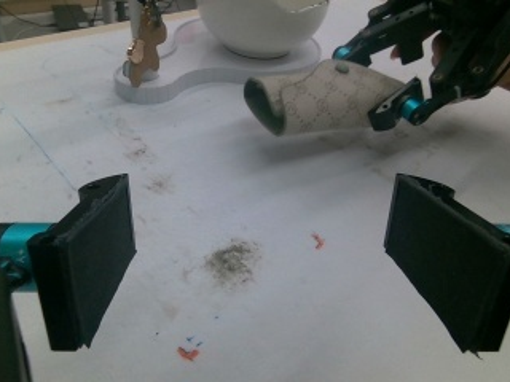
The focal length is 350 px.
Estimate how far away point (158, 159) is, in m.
0.250
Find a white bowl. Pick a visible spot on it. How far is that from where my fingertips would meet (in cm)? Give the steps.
Where the fingertips would meet: pixel (259, 213), depth ≈ 11.4 cm
White bowl: pixel (260, 27), depth ≈ 32.3 cm
Ahead = object depth - fingertip depth = 32.3 - 11.4 = 20.9 cm
Right of the fingertips ≈ 1.9 cm
Down from the fingertips ≈ -16.1 cm
Straight-line distance = sqrt(ahead^2 + right^2 + down^2) = sqrt(20.9^2 + 1.9^2 + (-16.1)^2) = 26.5 cm
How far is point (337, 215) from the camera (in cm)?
22.5
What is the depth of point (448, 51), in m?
0.243
